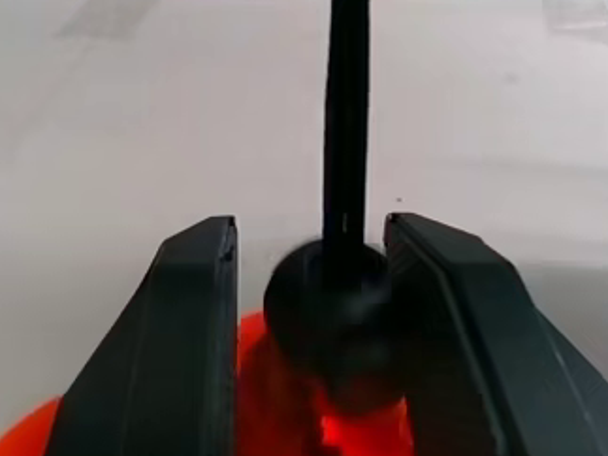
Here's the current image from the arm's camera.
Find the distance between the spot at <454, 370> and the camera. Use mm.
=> 74 millimeters
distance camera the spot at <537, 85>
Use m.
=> 0.448 meters
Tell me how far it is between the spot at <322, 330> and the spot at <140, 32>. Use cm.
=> 45.6 centimeters
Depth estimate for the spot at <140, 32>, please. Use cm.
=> 50.8 centimeters
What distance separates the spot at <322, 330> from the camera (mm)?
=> 93 millimeters
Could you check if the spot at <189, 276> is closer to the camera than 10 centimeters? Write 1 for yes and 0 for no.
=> 1
